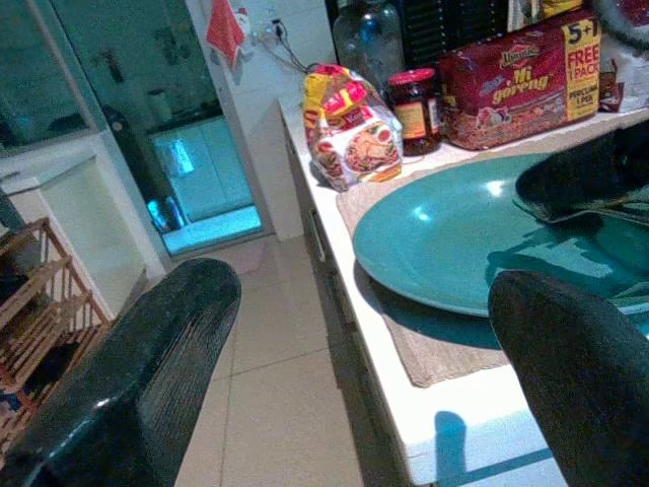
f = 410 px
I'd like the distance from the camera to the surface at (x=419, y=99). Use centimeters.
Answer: 53.2 cm
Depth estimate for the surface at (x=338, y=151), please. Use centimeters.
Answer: 47.9 cm
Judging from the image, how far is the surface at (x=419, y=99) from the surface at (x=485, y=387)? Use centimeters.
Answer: 41.9 cm
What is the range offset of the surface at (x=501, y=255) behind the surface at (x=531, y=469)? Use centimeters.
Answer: 5.1 cm
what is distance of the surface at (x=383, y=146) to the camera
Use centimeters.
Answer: 49.1 cm
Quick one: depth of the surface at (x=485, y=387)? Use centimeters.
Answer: 20.1 cm
